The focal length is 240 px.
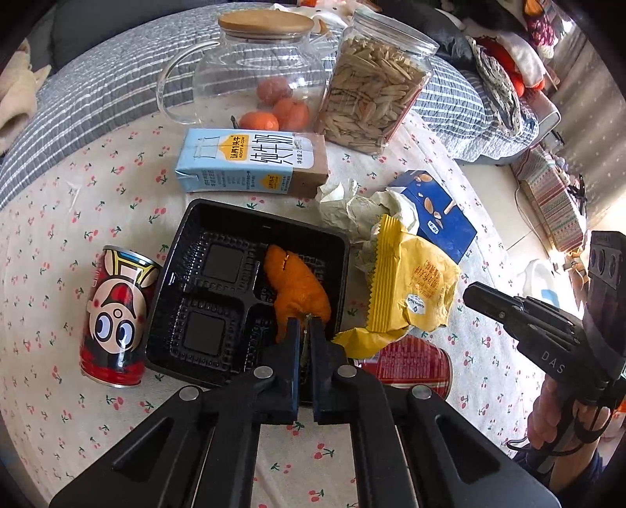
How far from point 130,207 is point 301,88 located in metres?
0.189

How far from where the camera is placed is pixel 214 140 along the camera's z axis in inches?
6.15

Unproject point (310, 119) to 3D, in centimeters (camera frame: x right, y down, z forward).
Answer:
(0.4, -15.0, 21.9)

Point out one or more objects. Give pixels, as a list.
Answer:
- glass jug (250, 74)

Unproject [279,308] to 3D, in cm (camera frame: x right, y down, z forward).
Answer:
(-1.6, 2.7, 14.0)

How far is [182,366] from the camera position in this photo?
125 mm

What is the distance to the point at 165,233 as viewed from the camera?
0.167m

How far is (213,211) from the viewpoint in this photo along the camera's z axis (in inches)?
5.77

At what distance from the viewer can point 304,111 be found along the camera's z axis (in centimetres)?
20.8

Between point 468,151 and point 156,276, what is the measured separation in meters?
0.804

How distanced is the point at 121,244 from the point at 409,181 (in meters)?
0.271

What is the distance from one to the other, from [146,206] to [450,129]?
0.639 metres

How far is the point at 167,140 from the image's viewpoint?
0.195 metres

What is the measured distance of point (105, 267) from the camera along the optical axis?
0.107 metres

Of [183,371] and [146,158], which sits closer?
[183,371]

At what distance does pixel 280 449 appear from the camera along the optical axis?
129 mm

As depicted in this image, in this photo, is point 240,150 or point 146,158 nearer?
point 240,150

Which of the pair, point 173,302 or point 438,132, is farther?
point 438,132
